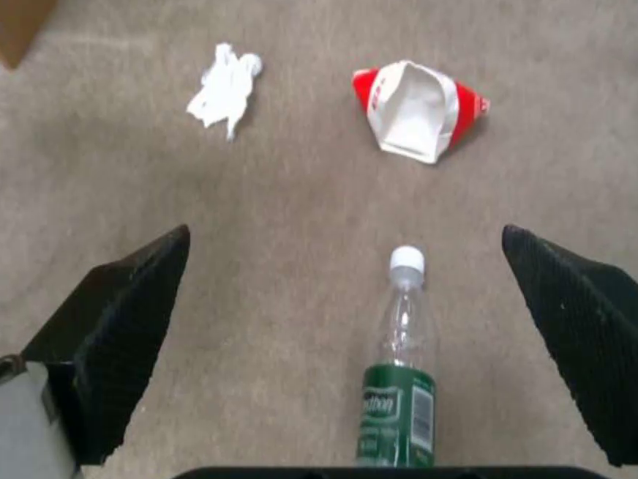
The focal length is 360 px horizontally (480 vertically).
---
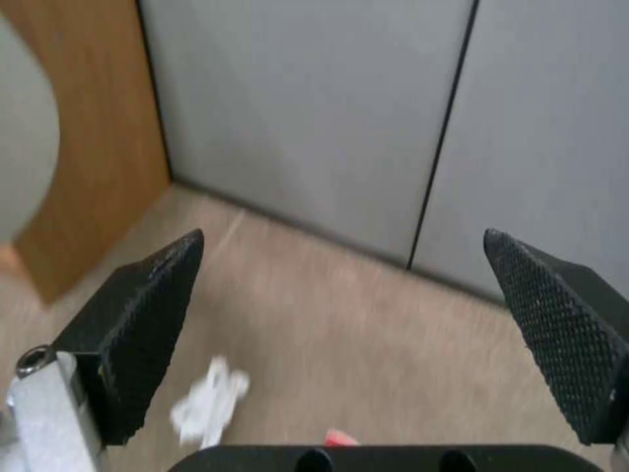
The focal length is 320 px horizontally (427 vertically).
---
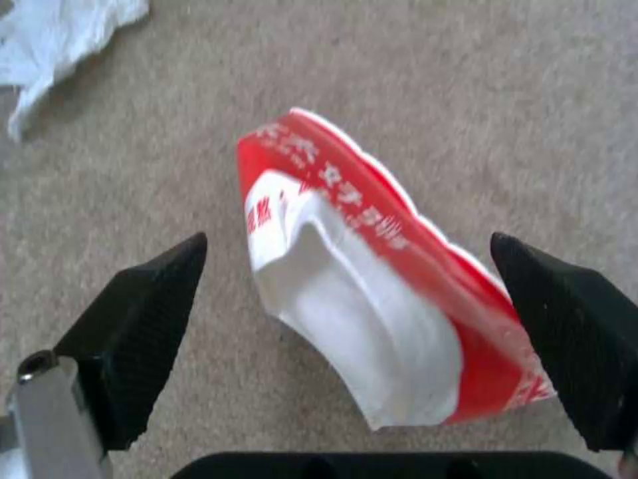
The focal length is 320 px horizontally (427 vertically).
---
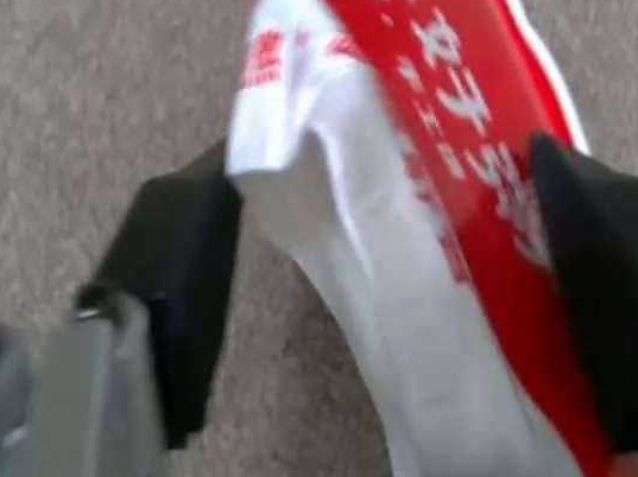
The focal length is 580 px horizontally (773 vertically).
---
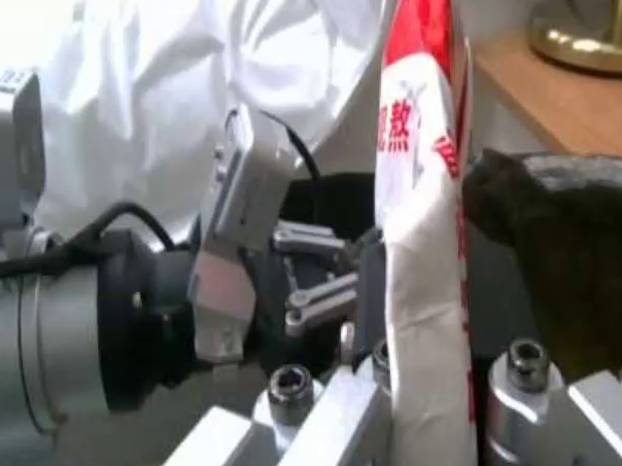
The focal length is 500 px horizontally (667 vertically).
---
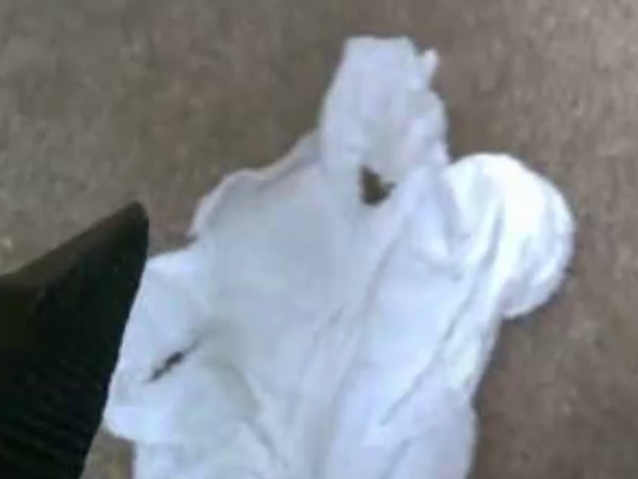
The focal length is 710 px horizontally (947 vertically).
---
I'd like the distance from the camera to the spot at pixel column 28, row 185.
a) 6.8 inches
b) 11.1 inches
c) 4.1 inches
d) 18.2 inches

a

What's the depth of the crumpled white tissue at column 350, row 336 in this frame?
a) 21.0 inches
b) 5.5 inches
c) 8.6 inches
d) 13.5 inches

b

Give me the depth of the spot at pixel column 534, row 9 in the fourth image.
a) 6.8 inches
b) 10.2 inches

a

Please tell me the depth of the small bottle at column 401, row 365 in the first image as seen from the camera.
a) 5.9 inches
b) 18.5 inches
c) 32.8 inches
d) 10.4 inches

d

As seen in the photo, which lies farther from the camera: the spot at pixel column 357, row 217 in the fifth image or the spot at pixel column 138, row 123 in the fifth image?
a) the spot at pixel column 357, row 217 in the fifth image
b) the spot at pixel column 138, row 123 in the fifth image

a

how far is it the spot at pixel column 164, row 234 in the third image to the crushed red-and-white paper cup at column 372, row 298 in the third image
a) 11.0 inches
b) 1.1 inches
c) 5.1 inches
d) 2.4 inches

c

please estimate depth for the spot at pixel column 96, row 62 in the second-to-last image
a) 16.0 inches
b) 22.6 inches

b

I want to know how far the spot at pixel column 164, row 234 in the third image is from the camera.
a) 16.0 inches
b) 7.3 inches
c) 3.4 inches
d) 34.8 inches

b

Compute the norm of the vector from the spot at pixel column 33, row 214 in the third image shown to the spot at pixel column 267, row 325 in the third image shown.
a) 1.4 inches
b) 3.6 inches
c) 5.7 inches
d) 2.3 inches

c

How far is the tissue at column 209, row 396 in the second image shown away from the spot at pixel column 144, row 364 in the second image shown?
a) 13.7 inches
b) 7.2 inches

a

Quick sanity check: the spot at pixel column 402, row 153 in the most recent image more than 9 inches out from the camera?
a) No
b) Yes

a

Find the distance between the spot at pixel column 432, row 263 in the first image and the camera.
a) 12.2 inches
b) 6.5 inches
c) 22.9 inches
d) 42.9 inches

a

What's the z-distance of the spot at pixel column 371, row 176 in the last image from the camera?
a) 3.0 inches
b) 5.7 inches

b

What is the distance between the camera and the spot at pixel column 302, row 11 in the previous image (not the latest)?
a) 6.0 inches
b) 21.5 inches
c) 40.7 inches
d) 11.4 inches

b

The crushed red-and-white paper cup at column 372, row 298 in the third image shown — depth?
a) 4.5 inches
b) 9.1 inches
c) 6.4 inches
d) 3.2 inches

a

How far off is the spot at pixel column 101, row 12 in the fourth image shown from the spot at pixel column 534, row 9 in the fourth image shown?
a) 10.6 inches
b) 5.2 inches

b

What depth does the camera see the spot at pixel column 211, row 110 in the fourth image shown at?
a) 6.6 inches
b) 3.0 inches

a

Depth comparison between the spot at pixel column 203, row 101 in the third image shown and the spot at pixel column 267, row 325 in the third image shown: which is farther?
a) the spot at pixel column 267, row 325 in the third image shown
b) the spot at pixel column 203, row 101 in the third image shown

b

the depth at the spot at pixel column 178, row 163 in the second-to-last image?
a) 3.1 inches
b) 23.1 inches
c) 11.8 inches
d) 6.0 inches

b

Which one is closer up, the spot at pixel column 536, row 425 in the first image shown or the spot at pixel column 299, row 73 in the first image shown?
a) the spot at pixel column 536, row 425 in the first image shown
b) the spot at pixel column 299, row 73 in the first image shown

a

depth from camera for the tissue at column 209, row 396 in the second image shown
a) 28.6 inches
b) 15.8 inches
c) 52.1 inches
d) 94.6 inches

b

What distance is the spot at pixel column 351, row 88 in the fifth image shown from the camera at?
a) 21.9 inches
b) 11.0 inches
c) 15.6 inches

a

